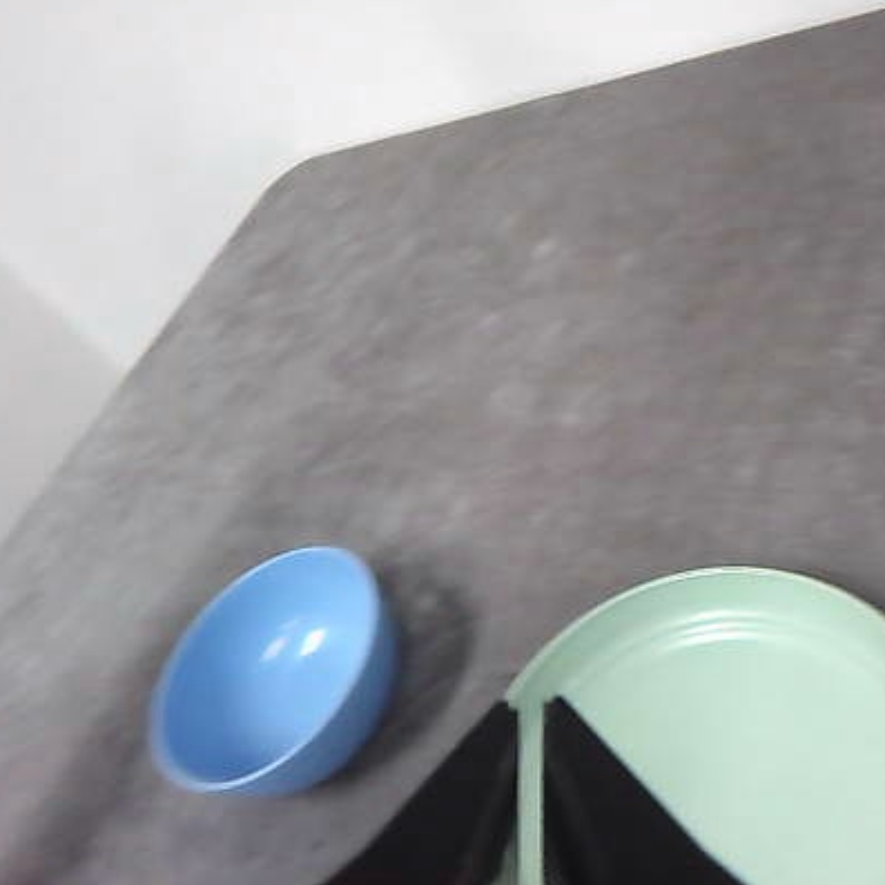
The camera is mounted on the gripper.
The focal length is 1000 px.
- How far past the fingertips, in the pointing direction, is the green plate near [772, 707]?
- Close to 23.9 cm.
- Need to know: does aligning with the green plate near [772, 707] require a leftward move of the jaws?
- No
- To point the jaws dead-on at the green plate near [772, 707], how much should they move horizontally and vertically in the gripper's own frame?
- It's 9.8 cm to the right and 15.4 cm down.
